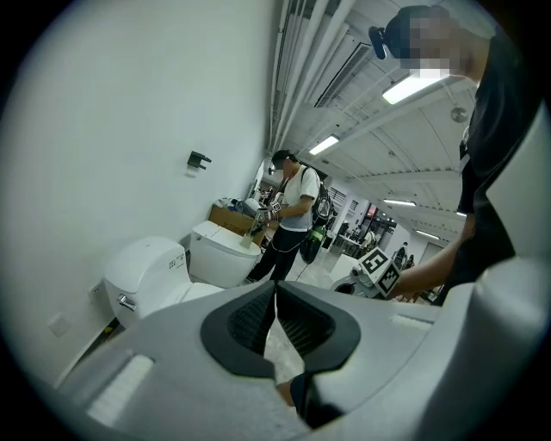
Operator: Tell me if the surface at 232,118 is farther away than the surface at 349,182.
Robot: No.
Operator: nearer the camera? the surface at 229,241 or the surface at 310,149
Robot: The surface at 229,241.
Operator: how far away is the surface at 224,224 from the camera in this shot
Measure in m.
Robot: 1.75 metres.
